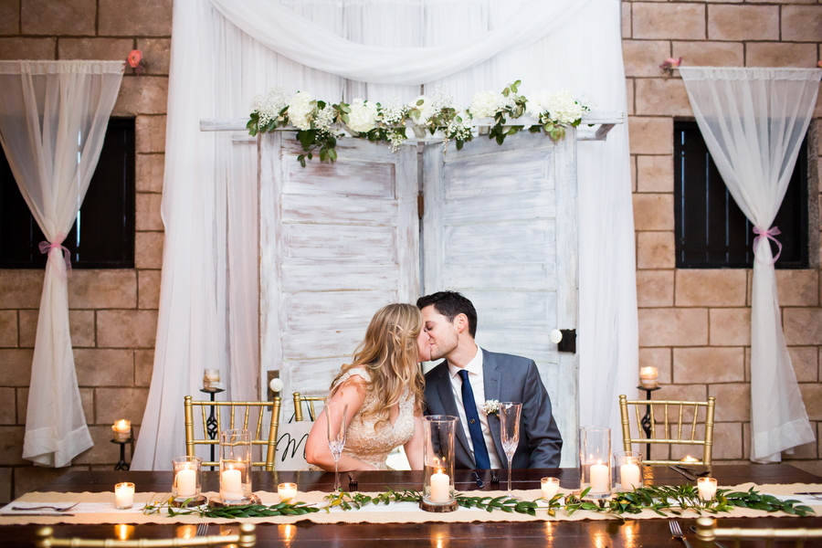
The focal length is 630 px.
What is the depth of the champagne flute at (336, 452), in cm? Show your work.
Edge pixels: (340, 403), (334, 490)
Physical size ~ 23.7 cm
Size in the image = sqrt((340 - 334)**2 + (490 - 403)**2) = 87 px
Depth = focal length * physical size / size in the image = 630 * 23.7 / 87 = 171.6 cm
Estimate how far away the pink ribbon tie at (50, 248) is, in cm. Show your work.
Edge pixels: (59, 232), (68, 271)
Physical size ~ 23.9 cm
Size in the image = sqrt((68 - 59)**2 + (271 - 232)**2) = 40 px
Depth = focal length * physical size / size in the image = 630 * 23.9 / 40 = 376.4 cm
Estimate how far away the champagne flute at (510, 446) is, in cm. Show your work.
Edge pixels: (517, 402), (508, 495)
Physical size ~ 25.4 cm
Size in the image = sqrt((517 - 508)**2 + (495 - 402)**2) = 93 px
Depth = focal length * physical size / size in the image = 630 * 25.4 / 93 = 172.1 cm
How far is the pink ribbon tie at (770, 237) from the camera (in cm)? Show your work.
Edge pixels: (772, 226), (772, 263)
Physical size ~ 23.2 cm
Size in the image = 263 - 226 = 37 px
Depth = focal length * physical size / size in the image = 630 * 23.2 / 37 = 395.0 cm
